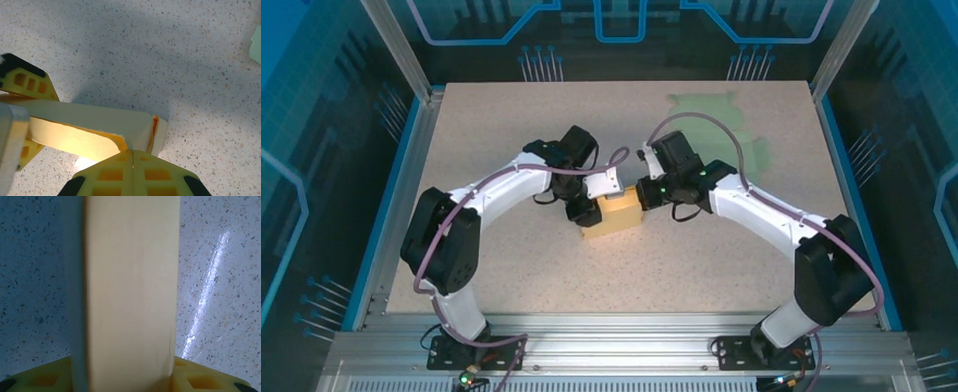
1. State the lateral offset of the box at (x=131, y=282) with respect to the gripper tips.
Right: 0.2 cm.
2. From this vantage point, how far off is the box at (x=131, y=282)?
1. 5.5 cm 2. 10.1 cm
1.
